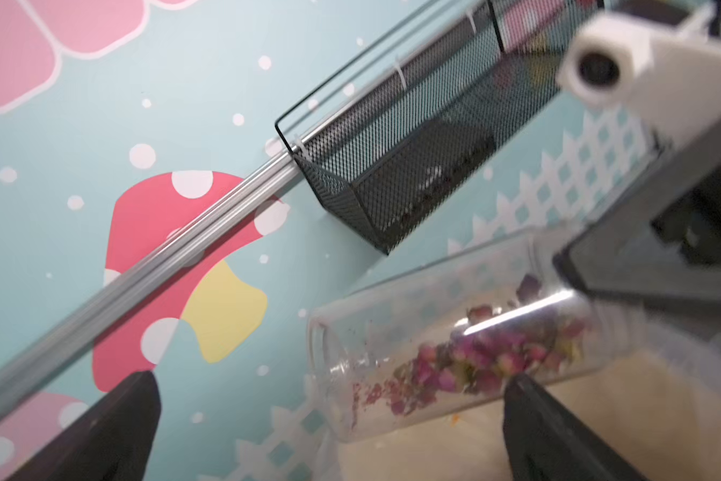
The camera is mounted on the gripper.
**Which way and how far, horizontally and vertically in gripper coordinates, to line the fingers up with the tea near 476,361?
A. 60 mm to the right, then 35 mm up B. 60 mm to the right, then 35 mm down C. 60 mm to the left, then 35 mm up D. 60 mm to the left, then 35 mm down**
B

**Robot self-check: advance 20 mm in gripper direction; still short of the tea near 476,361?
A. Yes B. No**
A

